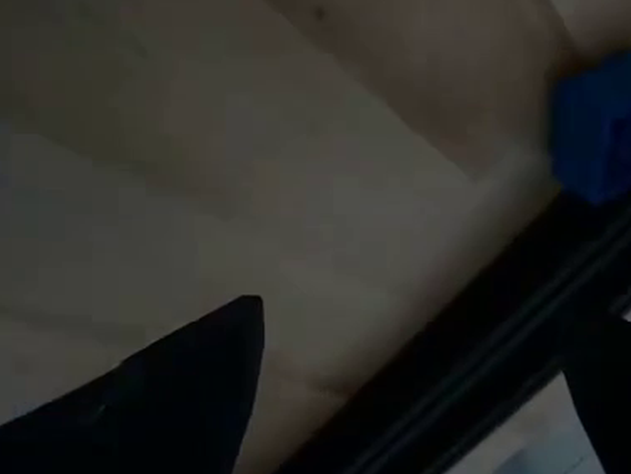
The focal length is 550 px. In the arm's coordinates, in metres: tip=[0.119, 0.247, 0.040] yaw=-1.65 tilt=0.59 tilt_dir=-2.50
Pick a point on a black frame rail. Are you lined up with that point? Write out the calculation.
Black frame rail: at (494, 364)
Where the gripper would land: (339, 186)
Error right in the picture ≈ 0.050 m
Error up in the picture ≈ -0.086 m
Picture right, in the arm's axes = (cos(yaw), sin(yaw)) = (cos(-1.65), sin(-1.65)) = (-0.079, -0.997)
Picture up, in the arm's axes = (-sin(yaw), cos(yaw)) = (0.997, -0.079)
Move = error right × picture right + error up × picture up = 0.050 × (-0.079, -0.997) + (-0.086) × (0.997, -0.079) = (-0.090, -0.043) m
Goal = tip + move = (0.119, 0.247) + (-0.090, -0.043) = (0.029, 0.204) m
Distance to move = √((-0.090)² + (-0.043)²) = 0.100 m
Lined up (within 0.02 m)? 0.100 ≥ 0.02, so no
